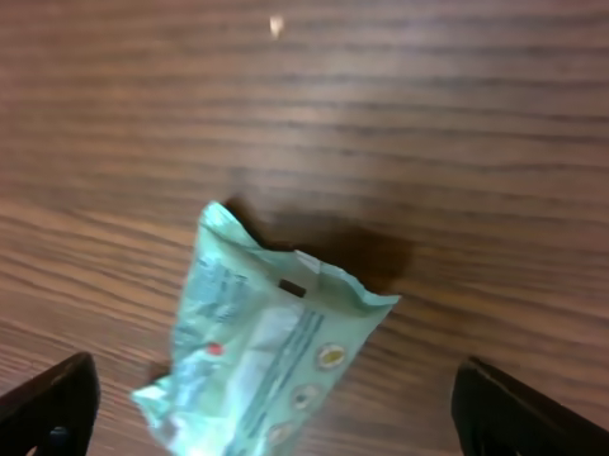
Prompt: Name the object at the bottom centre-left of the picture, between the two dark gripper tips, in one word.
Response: Packet

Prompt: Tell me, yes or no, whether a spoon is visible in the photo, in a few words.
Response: No, there's no spoon.

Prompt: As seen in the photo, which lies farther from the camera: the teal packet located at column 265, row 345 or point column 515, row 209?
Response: point column 515, row 209

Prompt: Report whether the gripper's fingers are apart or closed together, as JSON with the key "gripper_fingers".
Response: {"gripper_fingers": "apart"}

